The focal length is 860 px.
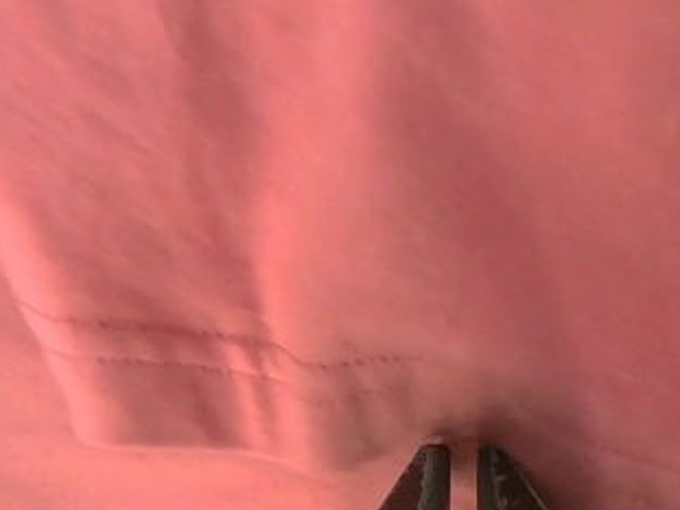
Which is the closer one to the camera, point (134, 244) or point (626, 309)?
point (626, 309)

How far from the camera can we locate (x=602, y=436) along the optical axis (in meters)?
0.13

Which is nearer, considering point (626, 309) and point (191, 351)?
point (626, 309)

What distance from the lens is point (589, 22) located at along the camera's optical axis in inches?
5.05

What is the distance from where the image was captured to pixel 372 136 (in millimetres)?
142

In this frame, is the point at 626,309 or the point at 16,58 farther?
the point at 16,58

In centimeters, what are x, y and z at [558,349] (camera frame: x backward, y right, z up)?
(-13.5, 3.5, -1.5)

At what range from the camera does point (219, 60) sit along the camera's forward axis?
0.501ft

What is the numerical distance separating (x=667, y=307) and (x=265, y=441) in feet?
0.25

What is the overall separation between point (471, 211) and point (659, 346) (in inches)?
1.45

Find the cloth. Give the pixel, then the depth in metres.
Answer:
(528,86), 0.133 metres

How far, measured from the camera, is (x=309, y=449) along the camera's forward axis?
0.506 ft

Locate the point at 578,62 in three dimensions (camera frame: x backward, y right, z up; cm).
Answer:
(-12.9, 3.6, 2.9)

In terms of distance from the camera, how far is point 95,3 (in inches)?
6.19

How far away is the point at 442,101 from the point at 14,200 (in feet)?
0.27

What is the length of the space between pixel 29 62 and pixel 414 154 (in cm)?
7.1

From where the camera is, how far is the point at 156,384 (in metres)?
0.16

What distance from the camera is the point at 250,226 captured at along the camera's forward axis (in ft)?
0.51
